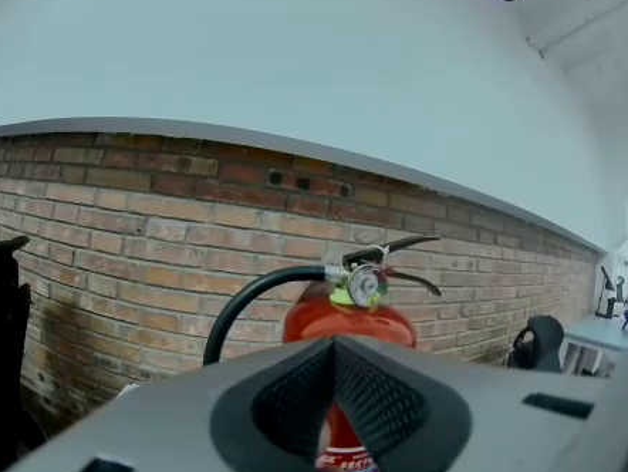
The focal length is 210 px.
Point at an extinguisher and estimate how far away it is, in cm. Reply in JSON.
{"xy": [343, 296], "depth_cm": 18.5}
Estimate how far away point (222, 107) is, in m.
0.38
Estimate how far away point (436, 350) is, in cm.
67.3
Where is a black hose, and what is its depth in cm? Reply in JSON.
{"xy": [286, 275], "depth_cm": 17.6}
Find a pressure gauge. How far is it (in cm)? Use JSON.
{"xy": [368, 283], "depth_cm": 17.7}
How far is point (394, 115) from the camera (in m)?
0.49
